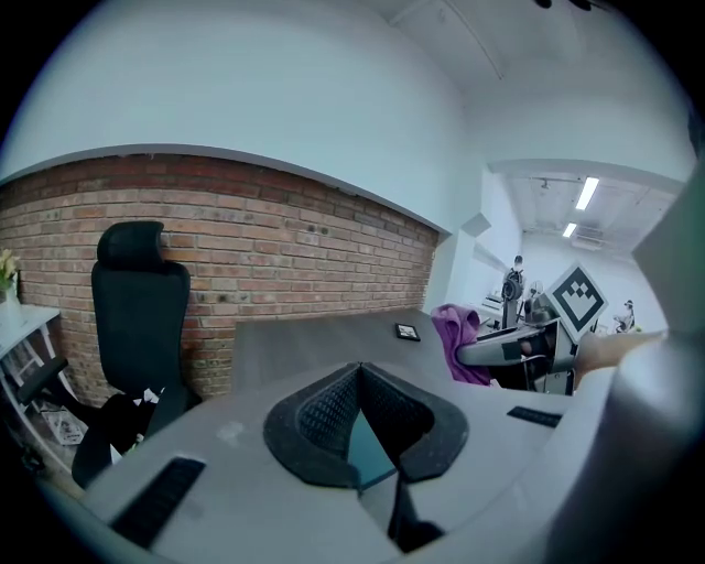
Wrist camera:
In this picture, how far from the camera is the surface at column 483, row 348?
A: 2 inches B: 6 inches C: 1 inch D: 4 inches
B
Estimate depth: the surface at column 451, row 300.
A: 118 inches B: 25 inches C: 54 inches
C
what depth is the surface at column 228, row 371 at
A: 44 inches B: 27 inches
B
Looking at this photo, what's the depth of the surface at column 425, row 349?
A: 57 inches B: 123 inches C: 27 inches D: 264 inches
C
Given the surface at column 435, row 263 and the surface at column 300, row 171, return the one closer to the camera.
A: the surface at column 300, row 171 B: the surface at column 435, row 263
A
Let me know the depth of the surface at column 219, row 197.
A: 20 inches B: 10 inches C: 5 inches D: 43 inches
A
